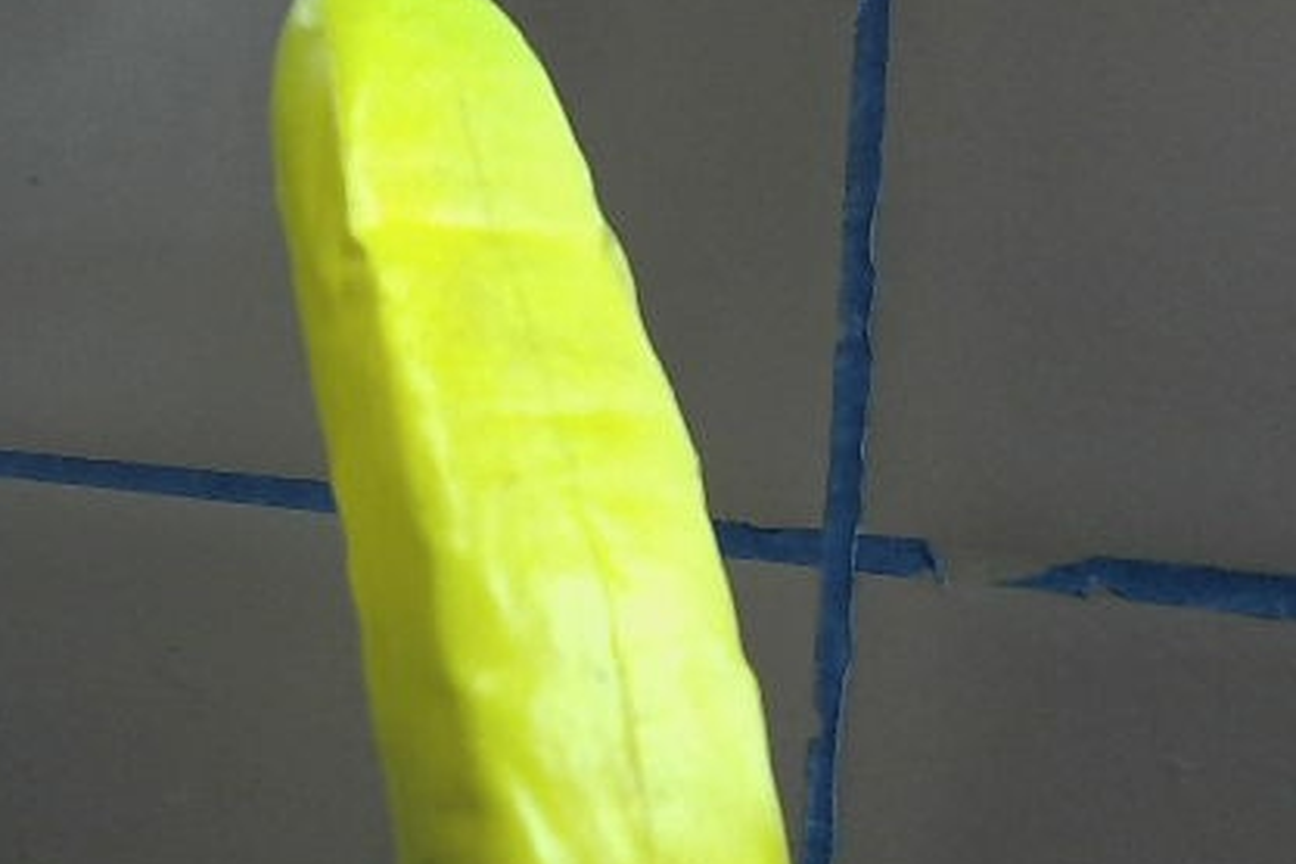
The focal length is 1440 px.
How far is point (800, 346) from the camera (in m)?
0.402
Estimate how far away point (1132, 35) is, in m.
0.385
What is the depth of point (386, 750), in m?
0.134
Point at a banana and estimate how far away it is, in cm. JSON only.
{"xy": [567, 713], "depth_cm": 12.5}
